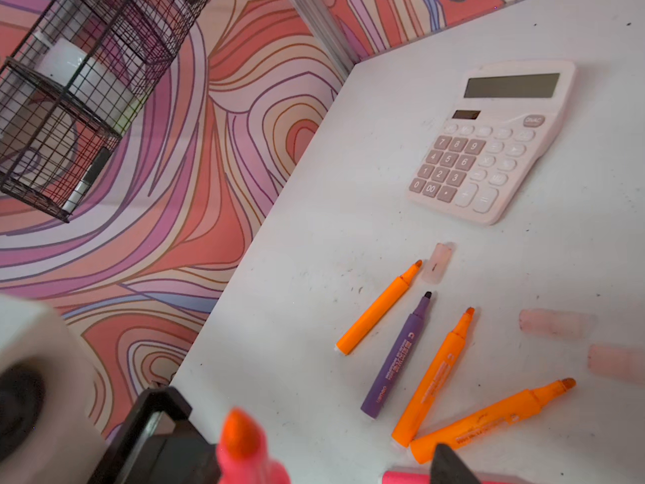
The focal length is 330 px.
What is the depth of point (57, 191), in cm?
47.9
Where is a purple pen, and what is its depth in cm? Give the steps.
Position in the image: (411, 330)
Opposite edges: (367, 414), (431, 293)
Apparent size = √((431 − 367)² + (414 − 293)²) = 137 px
True size ≈ 11.7 cm
Depth = focal length × true size ÷ apparent size = 330 × 11.7 ÷ 137 = 28.2 cm
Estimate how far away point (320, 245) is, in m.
0.48
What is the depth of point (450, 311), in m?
0.30
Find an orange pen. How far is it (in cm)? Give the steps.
Position in the image: (441, 367)
Opposite edges: (398, 443), (474, 309)
Apparent size = √((474 − 398)² + (443 − 309)²) = 154 px
True size ≈ 11.8 cm
Depth = focal length × true size ÷ apparent size = 330 × 11.8 ÷ 154 = 25.3 cm
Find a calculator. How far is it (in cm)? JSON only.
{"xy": [501, 128], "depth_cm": 32.3}
